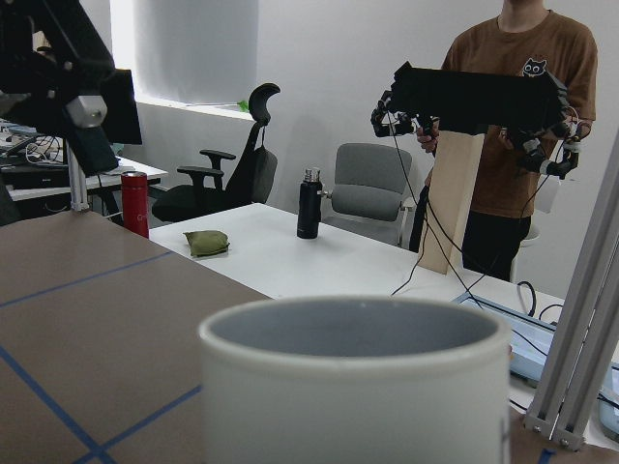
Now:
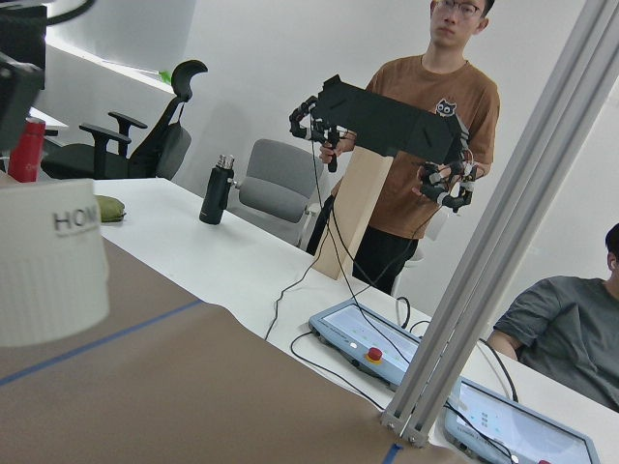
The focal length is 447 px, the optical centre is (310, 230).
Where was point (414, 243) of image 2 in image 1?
[525, 221]
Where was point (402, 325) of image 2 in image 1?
[529, 312]
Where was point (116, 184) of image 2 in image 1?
[217, 216]
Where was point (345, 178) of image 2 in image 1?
[436, 166]
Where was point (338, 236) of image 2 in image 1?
[439, 228]
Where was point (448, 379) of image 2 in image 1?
[596, 370]
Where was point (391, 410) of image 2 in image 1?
[534, 411]
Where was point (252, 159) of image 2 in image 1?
[338, 167]
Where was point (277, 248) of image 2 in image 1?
[378, 252]
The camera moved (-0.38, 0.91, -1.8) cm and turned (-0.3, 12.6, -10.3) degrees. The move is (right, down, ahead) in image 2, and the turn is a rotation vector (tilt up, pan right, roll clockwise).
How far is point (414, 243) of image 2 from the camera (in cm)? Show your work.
Same point in image 1: (525, 221)
Lens distortion: small
With the camera's turn undone = (525, 221) rotated by (0.3, -12.6, 10.3) degrees = (413, 247)
Parallax in y = 247 - 243 = 4 px, too small to triangulate
Estimated depth: about 171.3 cm
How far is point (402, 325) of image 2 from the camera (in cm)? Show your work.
Same point in image 1: (529, 312)
Lens distortion: small
With the camera's turn undone = (529, 312) rotated by (0.3, -12.6, 10.3) degrees = (402, 330)
Parallax in y = 330 - 325 = 5 px, too small to triangulate
Estimated depth: about 115.9 cm
